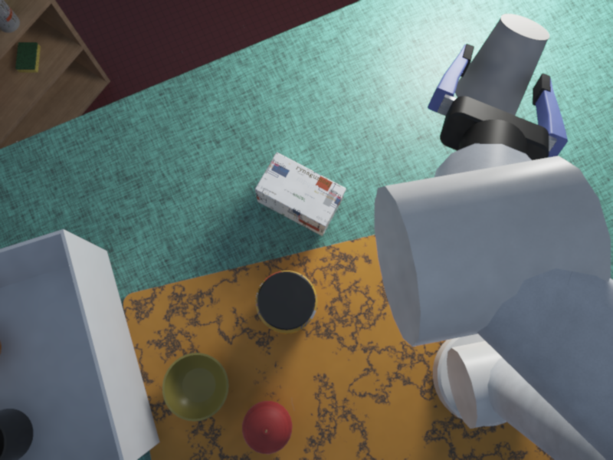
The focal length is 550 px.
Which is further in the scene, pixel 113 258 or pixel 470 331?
pixel 113 258

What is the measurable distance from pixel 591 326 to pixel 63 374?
0.75m

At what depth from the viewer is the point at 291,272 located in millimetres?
729

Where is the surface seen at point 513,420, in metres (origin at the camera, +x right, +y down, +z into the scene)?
(0.235, 0.216, 0.622)

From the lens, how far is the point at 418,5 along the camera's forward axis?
3.178 ft

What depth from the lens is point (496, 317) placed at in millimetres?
327

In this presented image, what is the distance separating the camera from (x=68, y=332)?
0.83 metres

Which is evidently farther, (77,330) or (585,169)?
(585,169)

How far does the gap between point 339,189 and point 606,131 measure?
485mm

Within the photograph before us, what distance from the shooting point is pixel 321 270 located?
86.6 centimetres

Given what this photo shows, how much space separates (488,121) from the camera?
44.4cm

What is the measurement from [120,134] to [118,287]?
25.2 centimetres

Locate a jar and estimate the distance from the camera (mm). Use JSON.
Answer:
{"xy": [286, 302], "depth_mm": 720}

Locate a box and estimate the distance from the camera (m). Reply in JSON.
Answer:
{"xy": [299, 193], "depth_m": 0.816}

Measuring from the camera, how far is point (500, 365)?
690mm

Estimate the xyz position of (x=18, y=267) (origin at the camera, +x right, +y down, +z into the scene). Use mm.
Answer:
(-405, 52, 770)

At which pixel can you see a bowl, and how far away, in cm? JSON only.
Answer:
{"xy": [195, 386], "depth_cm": 82.0}

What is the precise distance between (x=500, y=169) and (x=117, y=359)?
58.4cm

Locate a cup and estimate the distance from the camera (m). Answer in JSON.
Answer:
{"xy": [505, 64], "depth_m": 0.558}

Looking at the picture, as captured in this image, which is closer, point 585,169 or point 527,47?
point 527,47

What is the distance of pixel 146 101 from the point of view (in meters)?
0.92
